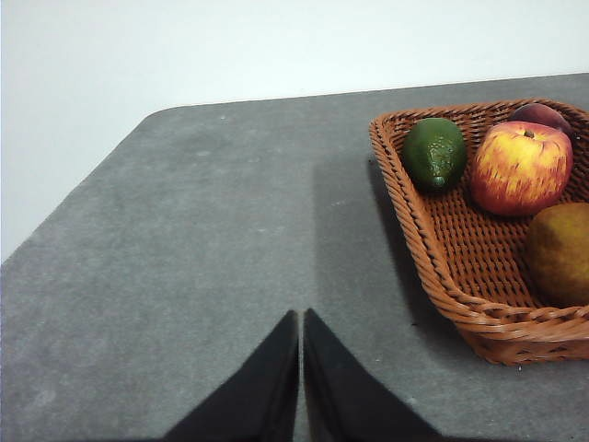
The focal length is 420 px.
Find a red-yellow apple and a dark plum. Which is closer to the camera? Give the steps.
Red-yellow apple: at (521, 167), depth: about 30.2 cm
Dark plum: at (543, 113), depth: about 36.0 cm
Compare the depths: 30.2 < 36.0
Answer: red-yellow apple
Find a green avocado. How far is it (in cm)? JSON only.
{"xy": [434, 152], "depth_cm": 35.4}
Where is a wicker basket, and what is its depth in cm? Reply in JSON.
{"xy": [451, 295], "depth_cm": 20.5}
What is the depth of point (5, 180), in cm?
77.6
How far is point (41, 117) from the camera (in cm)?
72.1
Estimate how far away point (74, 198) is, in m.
0.459
